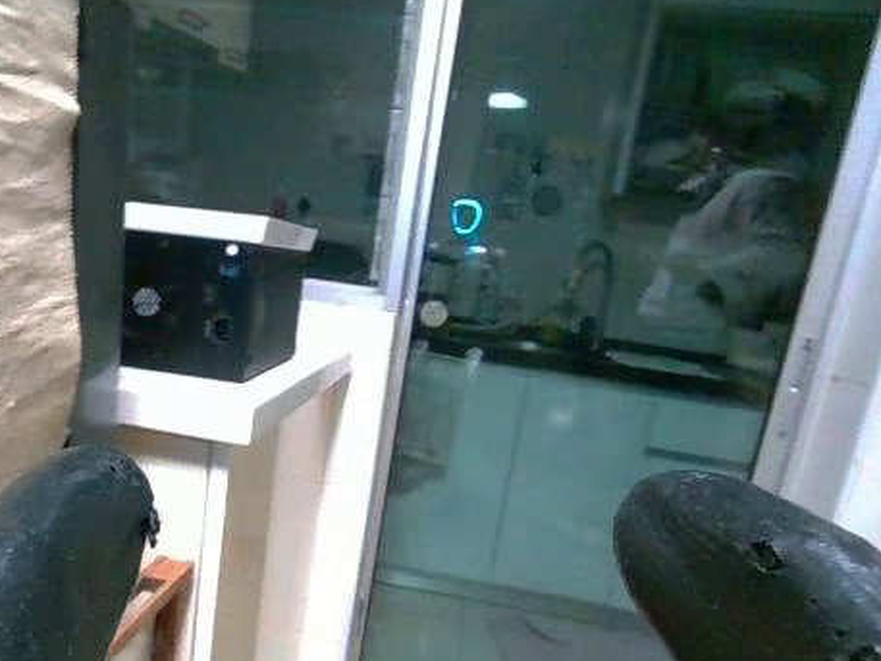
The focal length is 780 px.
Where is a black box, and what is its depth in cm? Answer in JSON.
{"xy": [213, 276], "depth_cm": 75.3}
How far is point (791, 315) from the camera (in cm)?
113.5
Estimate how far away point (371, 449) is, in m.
1.12
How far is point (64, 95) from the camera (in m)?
0.46
